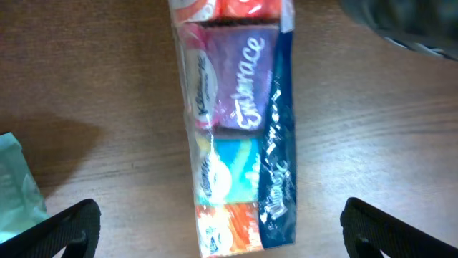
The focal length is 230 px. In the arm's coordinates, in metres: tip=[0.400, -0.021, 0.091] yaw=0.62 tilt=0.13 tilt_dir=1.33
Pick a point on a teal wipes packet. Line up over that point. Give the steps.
Teal wipes packet: pixel (230, 165)
Spot straight below the gripper: (221, 164)
Offset right in the image ≈ 0.004 m
Offset up in the image ≈ -0.001 m
Image right, in the arm's axes = (cos(yaw), sin(yaw)) = (cos(0.62), sin(0.62)) = (0.814, 0.581)
Image up, in the arm's axes = (-sin(yaw), cos(yaw)) = (-0.581, 0.814)
Move = offset right × image right + offset up × image up = 0.004 × (0.814, 0.581) + (-0.001) × (-0.581, 0.814) = (0.004, 0.002) m
Target = tip + move = (0.400, -0.021) + (0.004, 0.002) = (0.404, -0.019) m
Length of the move = √(0.004² + 0.002²) = 0.004 m
Already lined up (within 0.02 m)? 0.004 < 0.02, so yes
